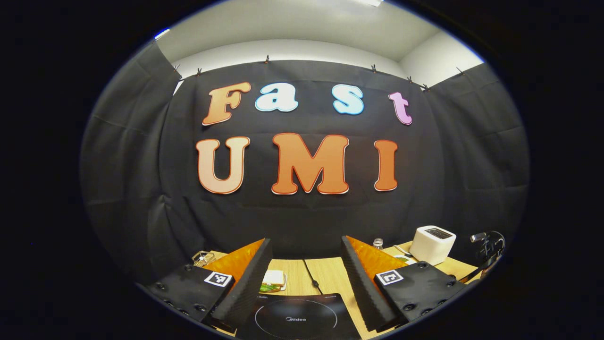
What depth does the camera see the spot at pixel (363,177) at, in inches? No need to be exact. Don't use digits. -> twenty-seven inches
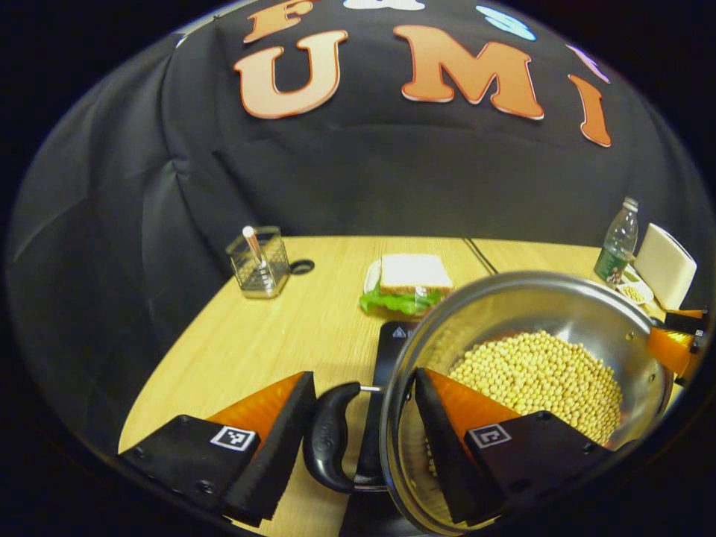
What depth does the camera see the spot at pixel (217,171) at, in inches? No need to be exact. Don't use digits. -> twenty-two inches
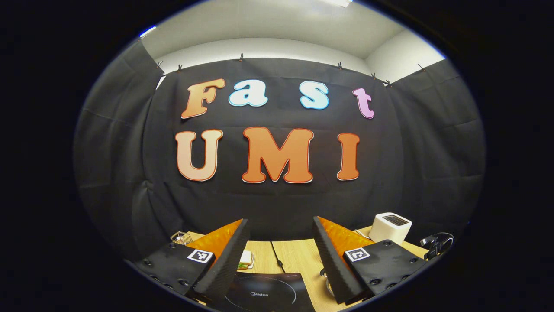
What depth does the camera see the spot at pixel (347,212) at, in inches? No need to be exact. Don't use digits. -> twenty-seven inches
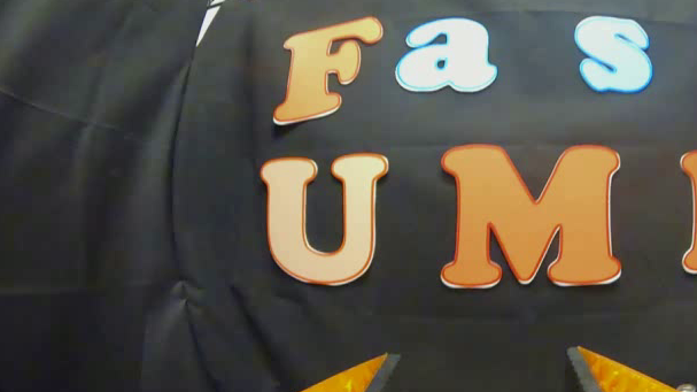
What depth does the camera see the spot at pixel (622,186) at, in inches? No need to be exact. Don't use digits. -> twenty-one inches
